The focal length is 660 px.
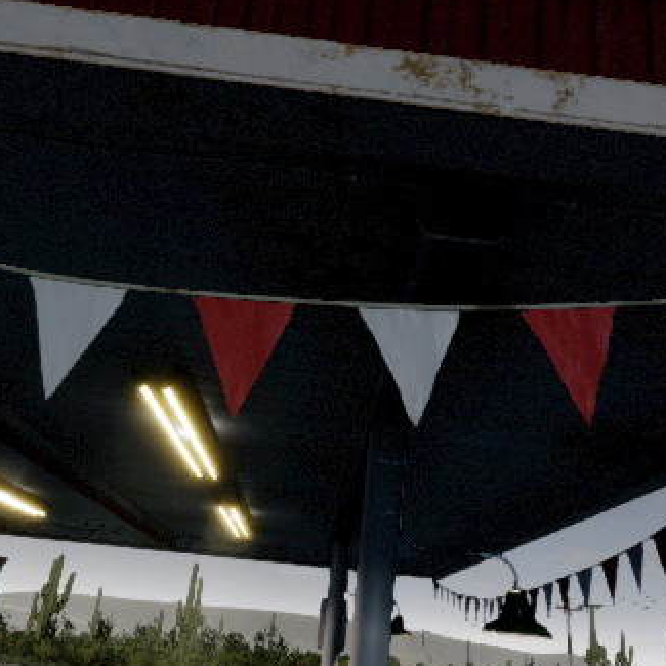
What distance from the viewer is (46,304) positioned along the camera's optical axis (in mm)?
1972

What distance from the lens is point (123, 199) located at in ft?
10.2

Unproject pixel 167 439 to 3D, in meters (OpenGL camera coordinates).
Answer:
(-1.71, -1.14, -6.75)

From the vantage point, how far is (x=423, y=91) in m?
2.03

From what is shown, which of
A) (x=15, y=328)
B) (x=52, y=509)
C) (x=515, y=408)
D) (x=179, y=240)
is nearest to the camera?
(x=179, y=240)

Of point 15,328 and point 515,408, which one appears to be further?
point 515,408

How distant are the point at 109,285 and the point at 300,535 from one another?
10.8 m

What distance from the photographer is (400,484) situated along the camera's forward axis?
4861 millimetres

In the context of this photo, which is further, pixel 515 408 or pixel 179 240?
pixel 515 408

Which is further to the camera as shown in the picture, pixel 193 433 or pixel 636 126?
pixel 193 433

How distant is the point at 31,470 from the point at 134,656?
4110 centimetres

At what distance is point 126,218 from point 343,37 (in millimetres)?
1535

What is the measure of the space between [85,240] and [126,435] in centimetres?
375

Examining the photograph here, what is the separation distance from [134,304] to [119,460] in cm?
435

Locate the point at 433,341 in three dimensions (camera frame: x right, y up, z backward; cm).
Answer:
(30, -4, -196)

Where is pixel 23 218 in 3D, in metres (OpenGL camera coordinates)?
(-1.50, 0.53, -3.33)

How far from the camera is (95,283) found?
1995 millimetres

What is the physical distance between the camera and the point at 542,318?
2.01 metres

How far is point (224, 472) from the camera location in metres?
7.85

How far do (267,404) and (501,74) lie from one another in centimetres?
379

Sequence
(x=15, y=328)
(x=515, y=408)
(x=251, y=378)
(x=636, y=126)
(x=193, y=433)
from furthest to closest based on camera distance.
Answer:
(x=193, y=433)
(x=515, y=408)
(x=15, y=328)
(x=636, y=126)
(x=251, y=378)

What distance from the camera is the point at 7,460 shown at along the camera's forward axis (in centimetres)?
842

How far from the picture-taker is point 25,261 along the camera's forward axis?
371cm
